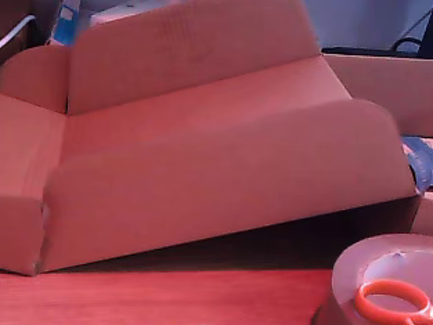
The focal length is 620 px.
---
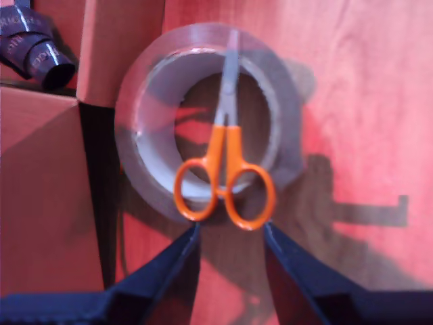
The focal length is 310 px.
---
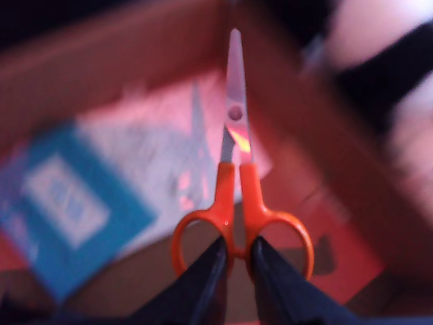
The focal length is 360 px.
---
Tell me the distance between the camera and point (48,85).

~17.7 cm

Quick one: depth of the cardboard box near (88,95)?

~20.2 cm

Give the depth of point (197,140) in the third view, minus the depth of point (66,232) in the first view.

-9.3 cm

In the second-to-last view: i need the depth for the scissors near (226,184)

~15.6 cm

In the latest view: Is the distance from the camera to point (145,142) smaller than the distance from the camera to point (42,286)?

No

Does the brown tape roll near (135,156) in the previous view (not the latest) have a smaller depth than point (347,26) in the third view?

Yes

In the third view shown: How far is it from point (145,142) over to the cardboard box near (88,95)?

~4.1 cm

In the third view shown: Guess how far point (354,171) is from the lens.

~18.6 cm

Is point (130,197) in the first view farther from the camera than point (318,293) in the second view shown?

Yes

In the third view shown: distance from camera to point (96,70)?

~18.7 cm

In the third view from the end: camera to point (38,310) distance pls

~31.8 cm

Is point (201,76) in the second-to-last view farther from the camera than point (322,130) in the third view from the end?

No

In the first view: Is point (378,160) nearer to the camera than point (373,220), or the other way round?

Point (378,160)

